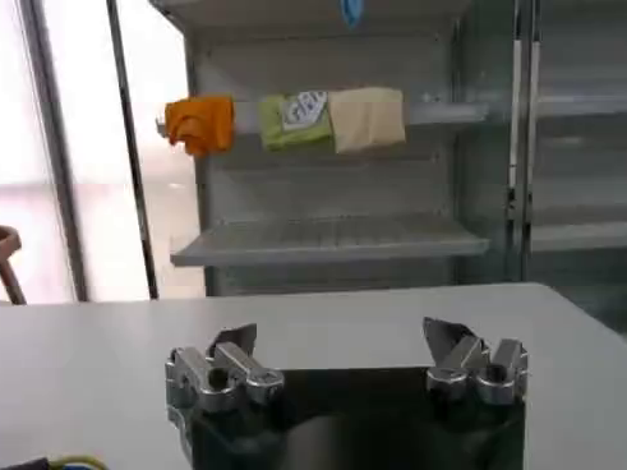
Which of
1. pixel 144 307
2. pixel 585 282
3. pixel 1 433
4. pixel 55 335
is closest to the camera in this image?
pixel 1 433

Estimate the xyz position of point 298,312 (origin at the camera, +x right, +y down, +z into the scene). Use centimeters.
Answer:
(-2.1, 10.9, 59.9)

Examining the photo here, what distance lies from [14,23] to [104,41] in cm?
38.1

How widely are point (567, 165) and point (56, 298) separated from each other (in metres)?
2.23

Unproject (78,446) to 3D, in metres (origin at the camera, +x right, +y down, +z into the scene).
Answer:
(-0.194, 0.175, 0.352)

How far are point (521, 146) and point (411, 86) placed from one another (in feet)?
1.92

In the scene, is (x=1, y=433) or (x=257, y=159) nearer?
(x=1, y=433)

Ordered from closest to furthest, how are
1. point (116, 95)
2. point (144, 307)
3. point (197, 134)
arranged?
point (144, 307) → point (197, 134) → point (116, 95)

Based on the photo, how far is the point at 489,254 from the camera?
3.879 feet

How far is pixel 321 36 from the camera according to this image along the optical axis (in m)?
1.47

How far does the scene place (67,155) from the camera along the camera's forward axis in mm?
1856

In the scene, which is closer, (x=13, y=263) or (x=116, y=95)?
(x=116, y=95)

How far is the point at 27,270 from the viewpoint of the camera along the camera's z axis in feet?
6.57

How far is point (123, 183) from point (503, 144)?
151.4 cm

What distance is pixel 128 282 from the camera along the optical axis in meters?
1.93

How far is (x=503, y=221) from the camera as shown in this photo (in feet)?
3.54

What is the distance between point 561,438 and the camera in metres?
0.31

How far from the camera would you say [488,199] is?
1183 millimetres

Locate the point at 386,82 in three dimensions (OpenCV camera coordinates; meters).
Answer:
(0.258, -0.535, 1.484)

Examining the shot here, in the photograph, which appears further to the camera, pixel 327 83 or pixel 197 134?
pixel 327 83

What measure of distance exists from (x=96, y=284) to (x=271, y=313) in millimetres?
1647

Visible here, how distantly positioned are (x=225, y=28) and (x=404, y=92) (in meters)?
0.64

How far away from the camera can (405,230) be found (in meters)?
1.32
